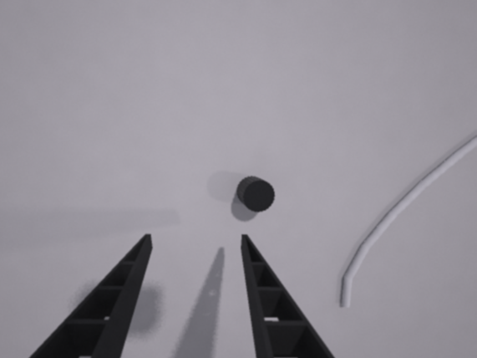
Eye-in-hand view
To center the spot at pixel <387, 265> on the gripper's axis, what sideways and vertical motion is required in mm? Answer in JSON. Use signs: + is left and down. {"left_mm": -173, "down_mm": 60}
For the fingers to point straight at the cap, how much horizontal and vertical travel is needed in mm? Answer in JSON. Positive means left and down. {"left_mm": -41, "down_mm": -23}
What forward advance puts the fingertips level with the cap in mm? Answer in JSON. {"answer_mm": 24}
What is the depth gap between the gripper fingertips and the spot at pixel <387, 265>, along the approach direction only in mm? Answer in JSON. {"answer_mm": 43}
